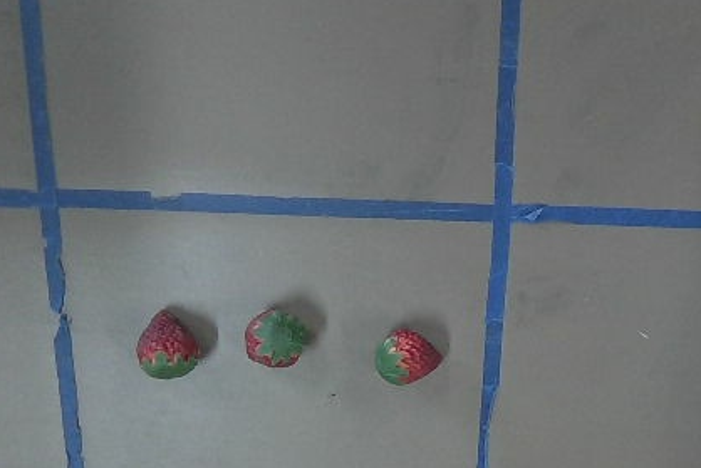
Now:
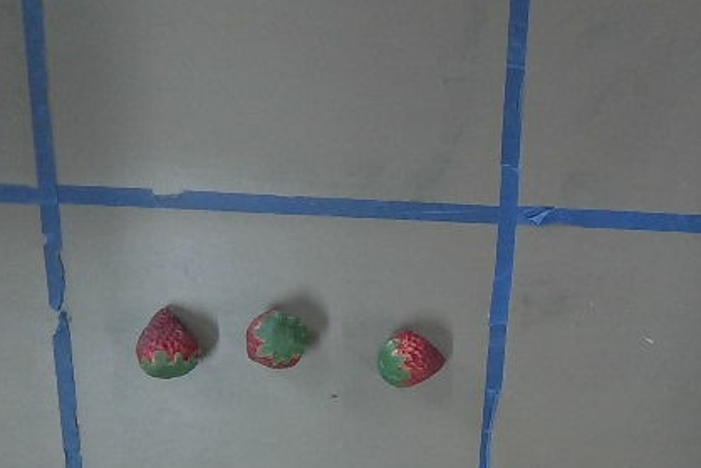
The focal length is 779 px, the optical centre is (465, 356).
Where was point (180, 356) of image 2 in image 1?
[180, 356]
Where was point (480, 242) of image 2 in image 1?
[475, 240]
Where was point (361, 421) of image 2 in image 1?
[360, 420]
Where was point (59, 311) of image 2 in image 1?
[60, 313]
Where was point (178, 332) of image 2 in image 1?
[178, 333]
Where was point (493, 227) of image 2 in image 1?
[489, 225]
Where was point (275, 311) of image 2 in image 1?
[274, 310]
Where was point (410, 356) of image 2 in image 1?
[407, 354]
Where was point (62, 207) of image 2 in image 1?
[62, 210]
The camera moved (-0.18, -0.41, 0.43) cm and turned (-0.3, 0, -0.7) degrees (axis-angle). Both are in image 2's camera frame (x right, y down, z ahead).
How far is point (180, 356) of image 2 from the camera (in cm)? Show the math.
Same point in image 1: (180, 356)
Lens distortion: small
With the camera's turn undone = (180, 356) rotated by (0.3, 0, 0.7) degrees = (180, 348)
Disparity in y = 348 - 356 = -8 px, too small to triangulate
Estimated depth ≈ 40.8 cm
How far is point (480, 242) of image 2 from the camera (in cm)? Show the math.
Same point in image 1: (475, 240)
Lens distortion: small
With the camera's turn undone = (475, 240) rotated by (0.3, 0, 0.7) degrees = (476, 236)
Disparity in y = 236 - 242 = -6 px, too small to triangulate
Estimated depth ≈ 42.5 cm
